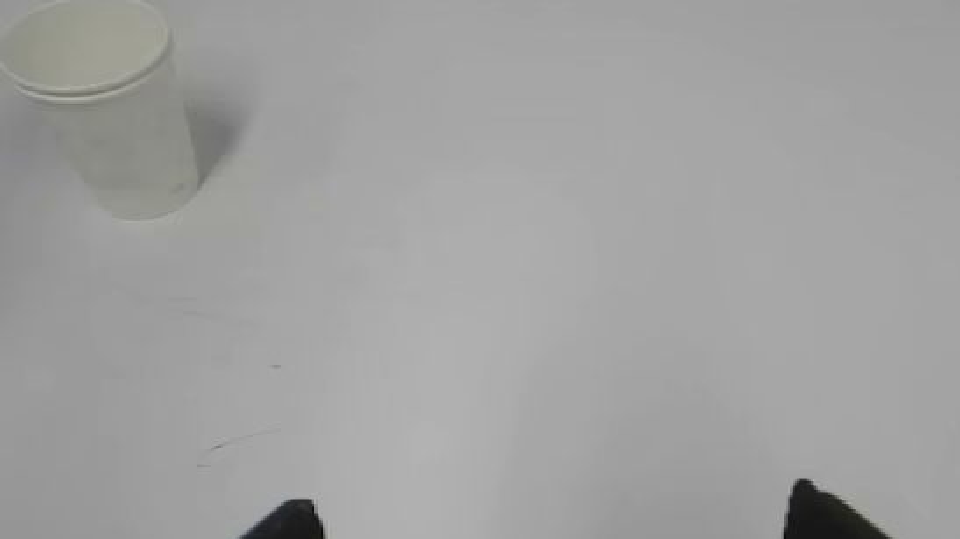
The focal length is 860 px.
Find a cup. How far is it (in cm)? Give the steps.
Position in the image: (111, 104)
Opposite edges: (60, 143), (173, 59)
Apparent size = sqrt((173 - 60)^2 + (143 - 59)^2) = 141 px
True size: about 6.5 cm
Depth = focal length * true size / apparent size = 860 * 6.5 / 141 = 39.6 cm
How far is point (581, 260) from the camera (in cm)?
44.8
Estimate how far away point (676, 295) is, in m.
0.439
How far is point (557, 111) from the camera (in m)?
0.510
